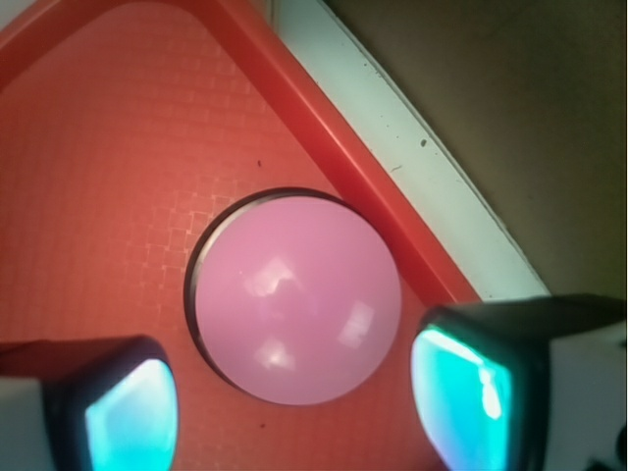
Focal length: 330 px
* **the point at x=72, y=66 distance from viewpoint:** 0.143 metres
* **the point at x=139, y=276 distance from viewpoint:** 0.140 metres
* **Euclidean the point at x=175, y=174–the point at x=582, y=274:** 0.191 metres
* **the point at x=579, y=117 range from camera:** 0.101 metres
